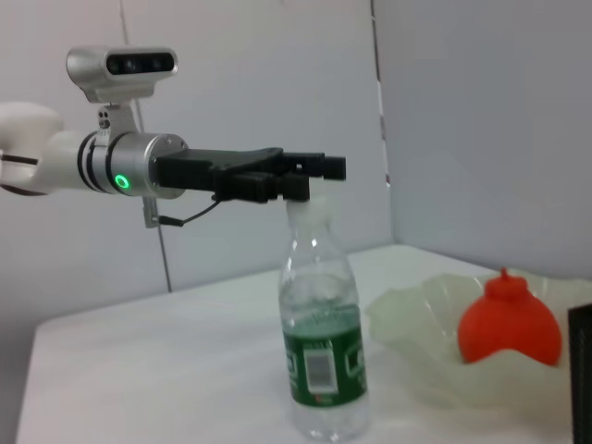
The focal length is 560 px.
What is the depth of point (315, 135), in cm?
93.5
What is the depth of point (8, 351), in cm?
78.9
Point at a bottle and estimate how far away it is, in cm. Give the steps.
Position in the image: (319, 310)
Edges: (282, 324), (360, 315)
Size in pixels = sqrt((360 - 282)^2 + (324 - 315)^2) = 79 px
Real size ≈ 5.7 cm
Distance = focal length * real size / size in pixels = 560 * 5.7 / 79 = 40.4 cm
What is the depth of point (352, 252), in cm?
98.8
